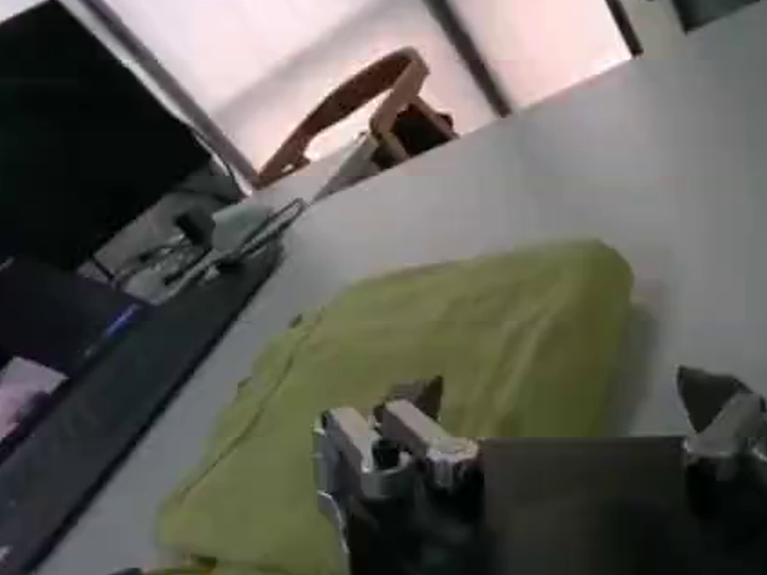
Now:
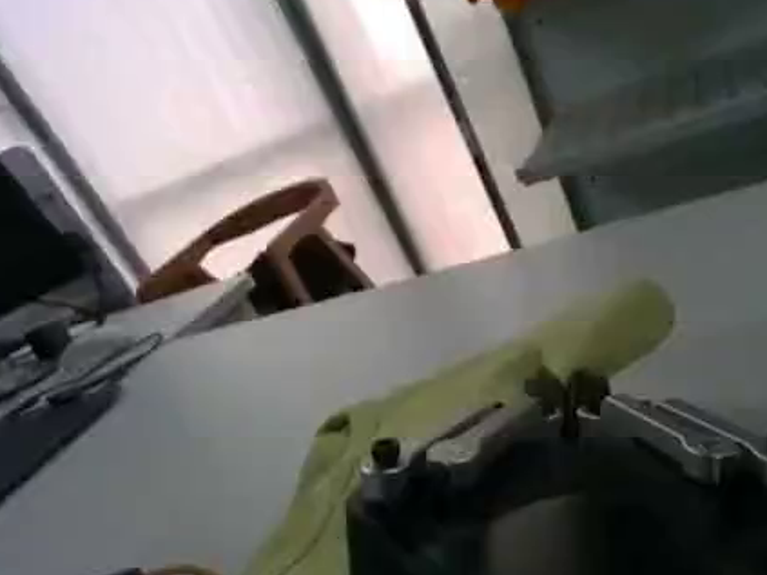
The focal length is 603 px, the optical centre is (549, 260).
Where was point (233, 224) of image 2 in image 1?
[325, 111]
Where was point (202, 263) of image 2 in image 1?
[306, 153]
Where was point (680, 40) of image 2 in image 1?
out of view
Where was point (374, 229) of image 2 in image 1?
[467, 96]
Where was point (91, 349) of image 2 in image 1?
[238, 225]
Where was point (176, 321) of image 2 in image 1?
[313, 187]
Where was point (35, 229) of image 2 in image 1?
[156, 118]
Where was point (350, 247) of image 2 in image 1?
[448, 117]
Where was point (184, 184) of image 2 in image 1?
[272, 77]
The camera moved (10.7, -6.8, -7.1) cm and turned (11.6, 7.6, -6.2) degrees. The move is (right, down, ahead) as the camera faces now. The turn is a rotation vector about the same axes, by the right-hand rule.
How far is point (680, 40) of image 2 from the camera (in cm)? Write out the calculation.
Match in image 1: out of view, so can't triangulate
Estimated depth ≈ 132.7 cm
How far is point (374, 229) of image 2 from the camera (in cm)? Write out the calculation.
Match in image 1: (467, 96)
Lens distortion: small
Without the rotation = (467, 96) rotated by (-11.6, -7.6, 6.2) degrees = (400, 207)
Disparity in x = 400 − 374 = 26 px
Pixels from centre = 400 − 549 = -149 px
Depth = (focal length × move right − pixels from centre × move ahead) ÷ disparity = (603 × 10.7 − (-149) × (-7.1)) ÷ 26 = (6452.1 − 1057.9) ÷ 26 = 5394.2 ÷ 26 = 207.5 cm
